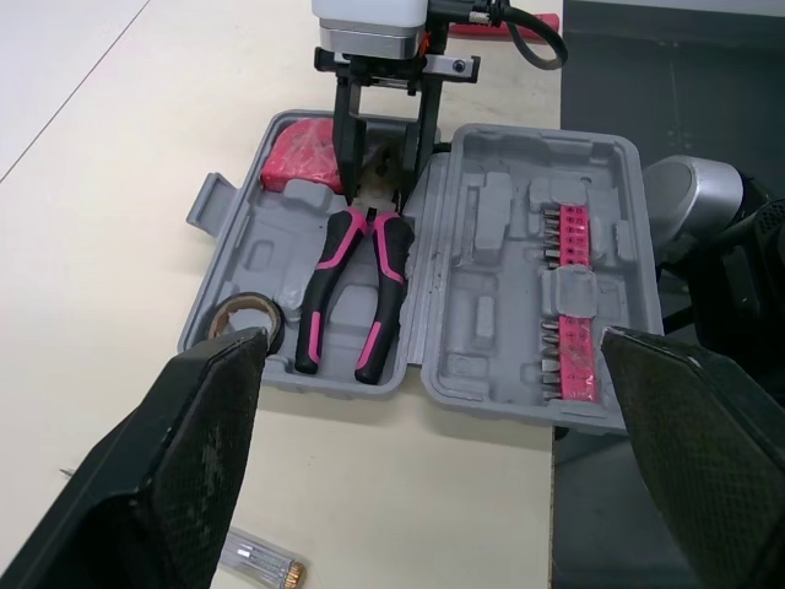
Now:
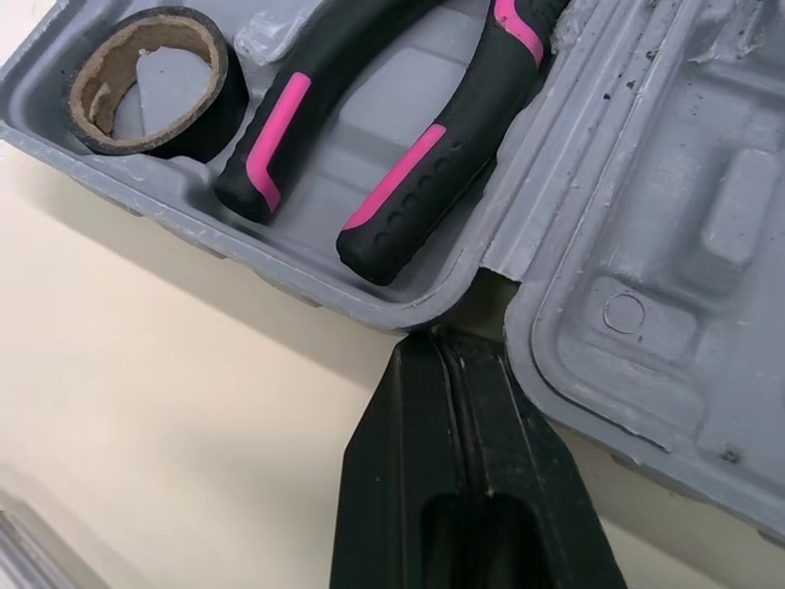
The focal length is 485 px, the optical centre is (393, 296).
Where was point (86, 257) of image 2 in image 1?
[93, 375]
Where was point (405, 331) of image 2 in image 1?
on the gripper
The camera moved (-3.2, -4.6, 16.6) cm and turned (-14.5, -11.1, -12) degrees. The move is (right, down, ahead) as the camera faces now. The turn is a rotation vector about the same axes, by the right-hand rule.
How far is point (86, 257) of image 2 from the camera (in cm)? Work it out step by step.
Match in image 1: (93, 375)
Lens distortion: small
With the camera's turn undone = (93, 375) rotated by (14.5, 11.1, 12) degrees = (212, 201)
Shift in x = 212 - 86 = 126 px
Pixels from centre = 212 - 393 = -181 px
Depth = (focal length × move right - pixels from centre × move ahead) / shift = (485 × (-3.2) - (-181) × 16.6) / 126 = (-1552 - (-3004.6)) / 126 = 1452.6 / 126 = 11.5 cm
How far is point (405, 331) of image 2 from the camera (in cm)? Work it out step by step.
Match in image 1: it moves with the camera, so can't triangulate
Depth ≈ 8.4 cm
